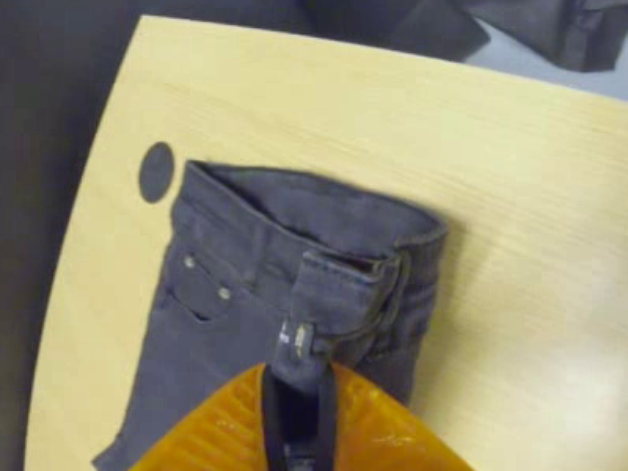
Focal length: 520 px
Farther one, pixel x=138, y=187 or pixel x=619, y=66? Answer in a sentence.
Checking pixel x=138, y=187 against pixel x=619, y=66, the farther from the camera turns out to be pixel x=619, y=66.
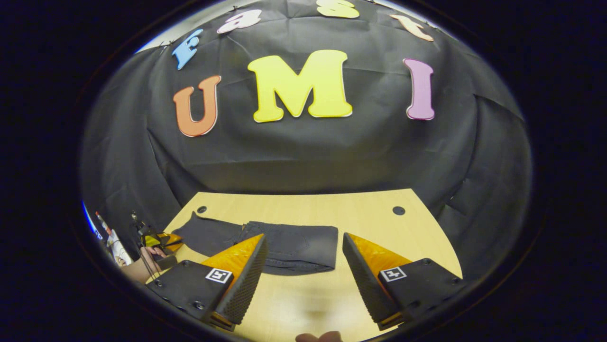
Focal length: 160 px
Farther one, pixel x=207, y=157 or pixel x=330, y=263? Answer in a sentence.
Checking pixel x=207, y=157 against pixel x=330, y=263, the farther from the camera turns out to be pixel x=207, y=157.
